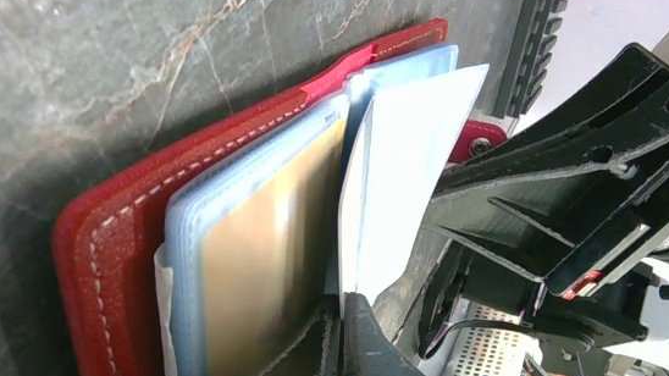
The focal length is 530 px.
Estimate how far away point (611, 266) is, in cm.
23.4
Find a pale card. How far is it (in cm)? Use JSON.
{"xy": [408, 153], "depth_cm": 16.0}
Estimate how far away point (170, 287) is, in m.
0.07
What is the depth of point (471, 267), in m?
0.45
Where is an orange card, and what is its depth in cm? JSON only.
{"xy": [264, 250], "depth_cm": 9.9}
